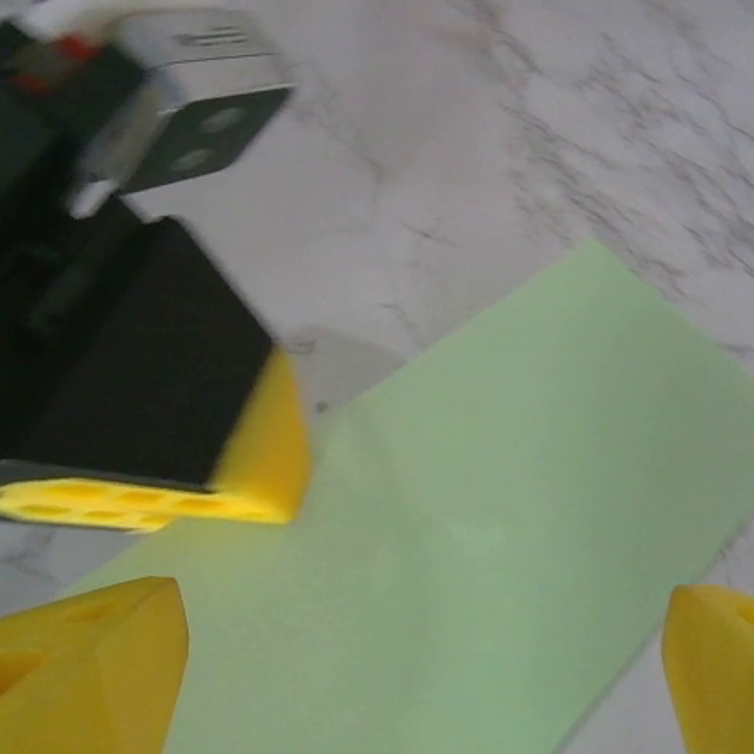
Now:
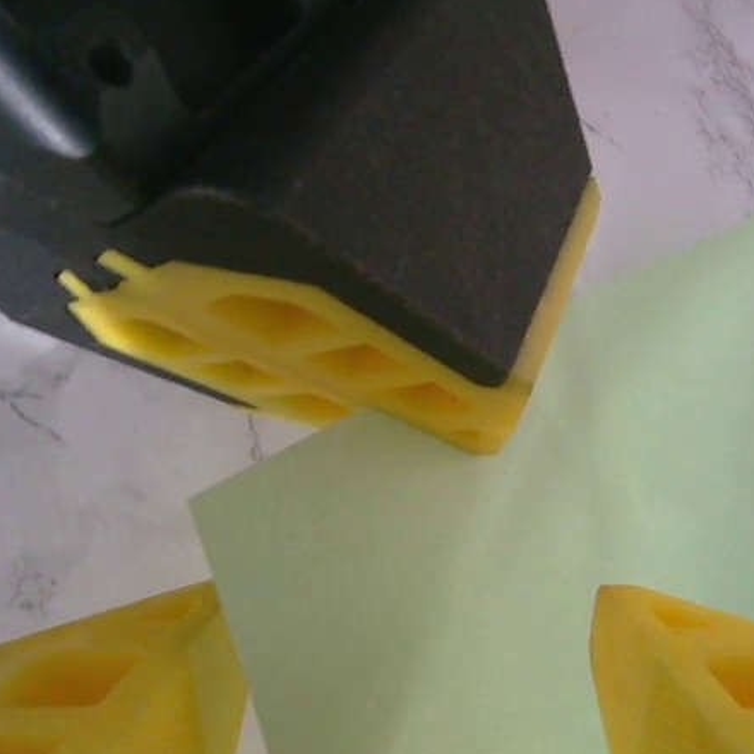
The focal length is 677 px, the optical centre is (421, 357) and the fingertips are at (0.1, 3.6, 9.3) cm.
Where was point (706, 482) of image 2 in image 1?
[524, 498]
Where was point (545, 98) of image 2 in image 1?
[217, 321]
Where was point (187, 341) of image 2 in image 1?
[59, 508]
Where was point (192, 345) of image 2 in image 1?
[64, 509]
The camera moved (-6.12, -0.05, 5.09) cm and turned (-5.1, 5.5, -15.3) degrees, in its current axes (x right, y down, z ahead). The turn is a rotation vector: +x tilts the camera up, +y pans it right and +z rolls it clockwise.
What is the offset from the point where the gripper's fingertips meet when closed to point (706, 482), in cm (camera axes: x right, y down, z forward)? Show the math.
In image 1: (524, 498)
Lens distortion: small
Without the rotation = (524, 498) rotated by (5.1, -5.5, 15.3) degrees = (426, 449)
Shift in x = 426 − 706 = -280 px
Pixels from centre = 426 − 421 = 5 px
Depth = (focal length × move right − pixels from centre × move ahead) / shift = (677 × (-6.12) − 5 × 5.09) / (-280) = (-4143.24 − 25.45) / (-280) = -4168.69 / (-280) = 14.9 cm
Right of the camera = (x − centre x) × depth / focal length = (706 − 421) × 14.9 / 677 = 6.3 cm
Down from the camera = (y − centre y) × depth / focal length = (482 − 357) × 14.9 / 677 = 2.8 cm
Offset = (right, down, depth) − fingertips = (6.3, 2.8, 14.9) − (0.1, 3.6, 9.3) = (6.2, -0.8, 5.6) cm
Between the fingers? no
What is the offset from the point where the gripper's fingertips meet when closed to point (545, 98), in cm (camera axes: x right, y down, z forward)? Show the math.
In image 1: (217, 321)
Lens distortion: small
Without the rotation = (217, 321) rotated by (5.1, -5.5, 15.3) degrees = (167, 194)
Shift in x = 167 − 545 = -378 px
Pixels from centre = 167 − 421 = -254 px
Depth = (focal length × move right − pixels from centre × move ahead) / shift = (677 × (-6.12) − (-254) × 5.09) / (-378) = (-4143.24 − (-1292.86)) / (-378) = -2850.38 / (-378) = 7.5 cm
Right of the camera = (x − centre x) × depth / focal length = (545 − 421) × 7.5 / 677 = 1.4 cm
Down from the camera = (y − centre y) × depth / focal length = (98 − 357) × 7.5 / 677 = -2.9 cm
Offset = (right, down, depth) − fingertips = (1.4, -2.9, 7.5) − (0.1, 3.6, 9.3) = (1.3, -6.5, -1.8) cm
Between the fingers? no
